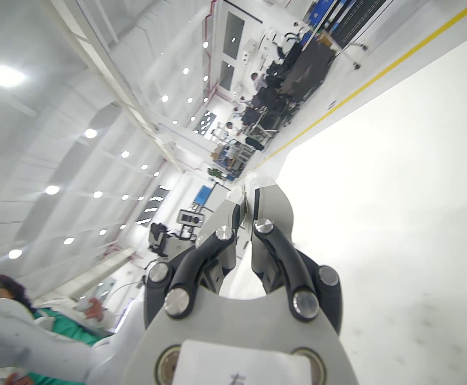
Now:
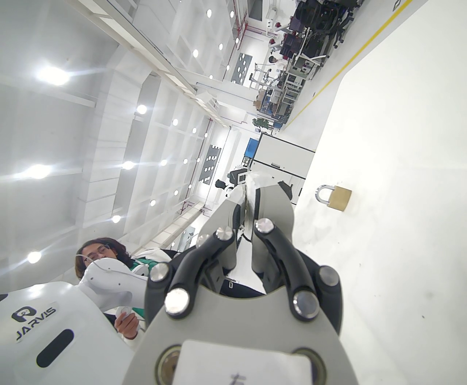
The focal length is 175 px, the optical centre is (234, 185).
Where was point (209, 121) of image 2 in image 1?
[163, 161]
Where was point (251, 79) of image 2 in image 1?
[212, 133]
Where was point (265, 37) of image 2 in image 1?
[230, 104]
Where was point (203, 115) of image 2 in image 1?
[158, 154]
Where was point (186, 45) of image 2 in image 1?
[157, 89]
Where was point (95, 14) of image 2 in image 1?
[73, 33]
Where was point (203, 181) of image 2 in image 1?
[140, 222]
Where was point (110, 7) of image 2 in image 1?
[91, 34]
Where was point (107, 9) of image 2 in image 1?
[88, 34]
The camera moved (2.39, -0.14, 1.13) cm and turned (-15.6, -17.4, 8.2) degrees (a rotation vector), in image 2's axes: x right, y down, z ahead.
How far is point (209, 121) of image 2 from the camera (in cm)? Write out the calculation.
In image 1: (163, 161)
Lens distortion: small
With the camera's turn undone = (163, 161) rotated by (15.6, 17.4, -8.2) degrees = (211, 120)
Shift in x = 211 - 209 = 2 px, too small to triangulate
Depth ≈ 640.6 cm
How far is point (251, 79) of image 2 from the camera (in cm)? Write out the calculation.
In image 1: (212, 133)
Lens distortion: small
With the camera's turn undone = (212, 133) rotated by (15.6, 17.4, -8.2) degrees = (254, 75)
Shift in y = 75 - 79 = -4 px, too small to triangulate
Depth ≈ 632.5 cm
